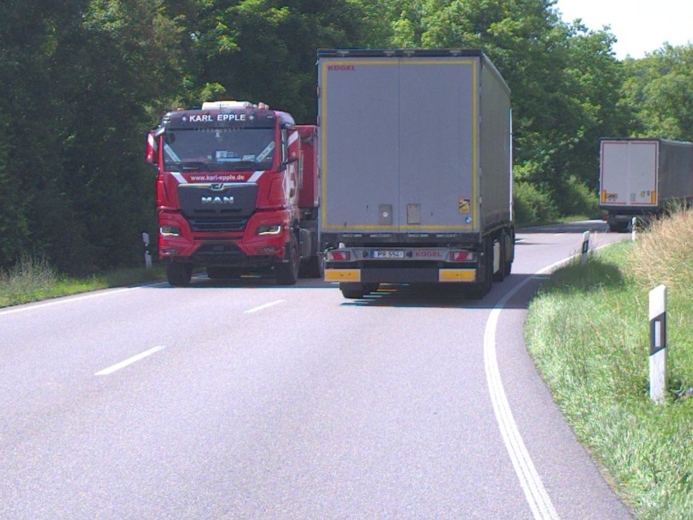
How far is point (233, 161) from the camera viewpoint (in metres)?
43.2

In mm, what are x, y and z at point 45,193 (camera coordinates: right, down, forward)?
(-6136, -1345, 45057)

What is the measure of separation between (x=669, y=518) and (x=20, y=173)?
33.5 metres

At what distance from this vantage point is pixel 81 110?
46380 mm

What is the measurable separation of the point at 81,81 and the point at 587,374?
97.9 ft

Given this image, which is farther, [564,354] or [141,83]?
[141,83]

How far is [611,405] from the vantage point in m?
15.6

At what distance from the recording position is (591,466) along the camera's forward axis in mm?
13279

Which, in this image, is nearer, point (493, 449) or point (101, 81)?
point (493, 449)

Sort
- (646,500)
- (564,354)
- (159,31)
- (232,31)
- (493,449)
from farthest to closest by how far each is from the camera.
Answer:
(232,31) → (159,31) → (564,354) → (493,449) → (646,500)

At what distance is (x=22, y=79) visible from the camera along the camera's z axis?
4495 centimetres

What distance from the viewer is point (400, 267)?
114ft

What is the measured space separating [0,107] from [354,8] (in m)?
30.4

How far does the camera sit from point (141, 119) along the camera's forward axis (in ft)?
170

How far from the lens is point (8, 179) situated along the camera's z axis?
43.5 m

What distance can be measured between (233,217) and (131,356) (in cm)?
2048

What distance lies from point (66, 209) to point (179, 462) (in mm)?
33024

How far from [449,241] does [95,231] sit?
1548cm

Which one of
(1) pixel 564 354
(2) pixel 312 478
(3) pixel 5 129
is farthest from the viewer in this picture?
(3) pixel 5 129

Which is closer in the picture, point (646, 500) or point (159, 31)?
point (646, 500)

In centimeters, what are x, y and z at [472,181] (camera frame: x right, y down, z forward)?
(191, -119, 3349)

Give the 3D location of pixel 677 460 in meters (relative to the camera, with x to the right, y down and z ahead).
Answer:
(1.85, 1.12, 12.40)

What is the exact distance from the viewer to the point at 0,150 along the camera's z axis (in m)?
43.5
